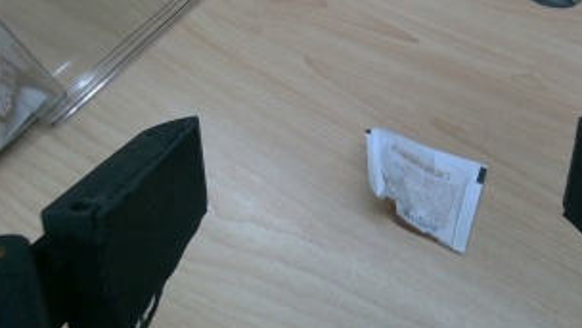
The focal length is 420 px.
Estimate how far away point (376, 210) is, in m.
0.212
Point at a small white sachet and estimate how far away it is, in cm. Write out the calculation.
Location: (429, 187)
Opposite edges: (368, 172), (475, 209)
Apparent span = sqrt((475 - 368)^2 + (209 - 172)^2) = 113 px
Real span ≈ 5.9 cm
Depth = focal length * real span / apparent span = 420 * 5.9 / 113 = 21.9 cm
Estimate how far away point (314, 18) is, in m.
0.292
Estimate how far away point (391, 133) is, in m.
0.228
